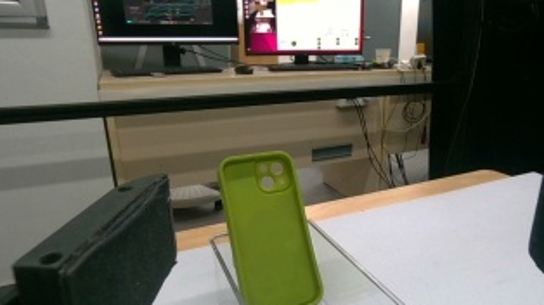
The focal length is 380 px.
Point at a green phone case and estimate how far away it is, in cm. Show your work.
Location: (269, 236)
Edge pixels: (230, 244), (308, 226)
Apparent span = √((308 − 230)² + (244 − 226)²) = 80 px
Physical span ≈ 7.5 cm
Distance = focal length × physical span ÷ apparent span = 380 × 7.5 ÷ 80 = 35.6 cm
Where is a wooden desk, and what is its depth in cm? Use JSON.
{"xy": [272, 120], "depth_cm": 157.5}
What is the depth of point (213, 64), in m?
2.072
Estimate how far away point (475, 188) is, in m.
0.654
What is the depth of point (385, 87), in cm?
138.8
